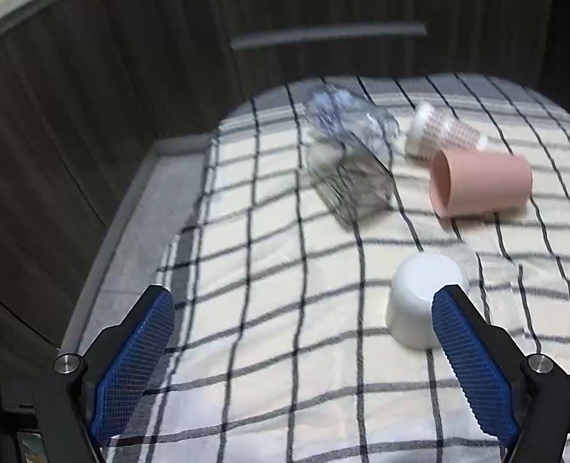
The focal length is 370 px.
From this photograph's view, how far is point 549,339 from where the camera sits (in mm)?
259

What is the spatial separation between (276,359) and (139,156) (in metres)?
1.101

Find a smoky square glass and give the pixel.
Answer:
(352, 180)

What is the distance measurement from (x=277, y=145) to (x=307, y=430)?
372mm

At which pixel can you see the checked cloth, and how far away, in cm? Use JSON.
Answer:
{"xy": [308, 353], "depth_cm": 30.5}

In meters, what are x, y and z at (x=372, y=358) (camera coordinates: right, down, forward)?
(0.073, 0.109, 0.291)

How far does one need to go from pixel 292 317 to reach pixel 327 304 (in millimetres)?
34

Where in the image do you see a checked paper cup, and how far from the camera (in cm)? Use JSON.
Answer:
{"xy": [444, 133], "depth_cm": 38.7}

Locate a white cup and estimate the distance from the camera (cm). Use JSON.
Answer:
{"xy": [418, 299], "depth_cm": 25.0}

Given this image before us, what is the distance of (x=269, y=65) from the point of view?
103.3cm

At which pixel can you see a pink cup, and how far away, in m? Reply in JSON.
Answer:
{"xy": [480, 183], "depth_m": 0.326}

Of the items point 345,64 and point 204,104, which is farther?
point 204,104

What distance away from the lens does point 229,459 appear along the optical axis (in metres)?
0.250

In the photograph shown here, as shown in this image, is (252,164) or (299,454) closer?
(299,454)

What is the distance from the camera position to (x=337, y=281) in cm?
34.8

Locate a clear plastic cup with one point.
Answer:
(349, 118)

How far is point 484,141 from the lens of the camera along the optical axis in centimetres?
37.3

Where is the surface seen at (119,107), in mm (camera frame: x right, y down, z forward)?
(-547, -390, 1054)

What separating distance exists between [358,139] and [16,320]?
79.4cm

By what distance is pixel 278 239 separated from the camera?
0.394 m

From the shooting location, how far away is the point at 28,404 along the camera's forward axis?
0.060m

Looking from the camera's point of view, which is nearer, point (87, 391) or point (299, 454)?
point (87, 391)

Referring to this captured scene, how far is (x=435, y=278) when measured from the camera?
0.254 metres
